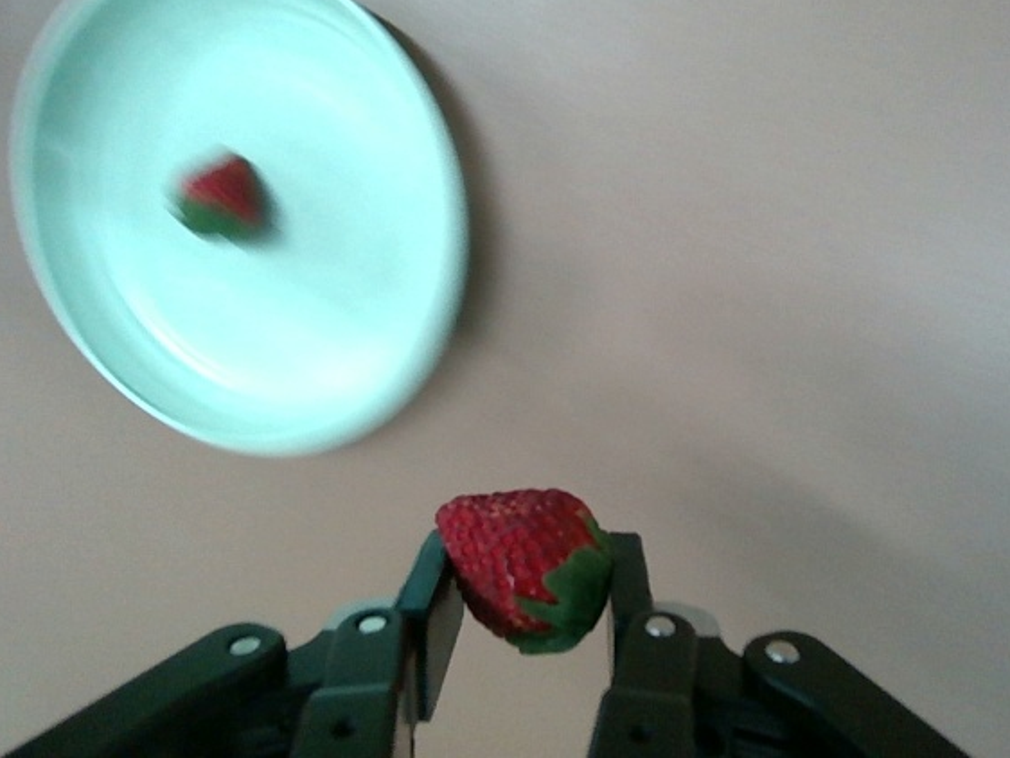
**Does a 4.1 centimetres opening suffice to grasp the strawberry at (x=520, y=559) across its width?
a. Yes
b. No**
a. Yes

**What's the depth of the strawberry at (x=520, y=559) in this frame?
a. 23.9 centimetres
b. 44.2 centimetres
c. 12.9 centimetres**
c. 12.9 centimetres

